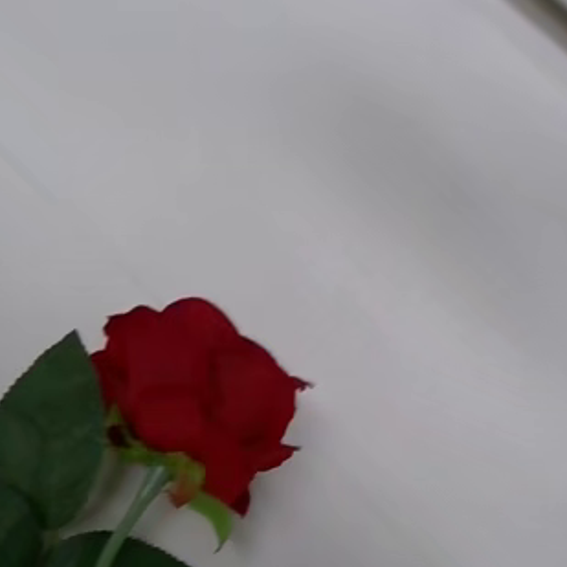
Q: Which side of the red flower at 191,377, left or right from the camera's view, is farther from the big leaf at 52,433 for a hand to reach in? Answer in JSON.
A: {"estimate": "right"}
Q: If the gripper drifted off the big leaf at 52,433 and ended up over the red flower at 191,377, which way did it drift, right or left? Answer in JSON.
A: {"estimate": "right"}
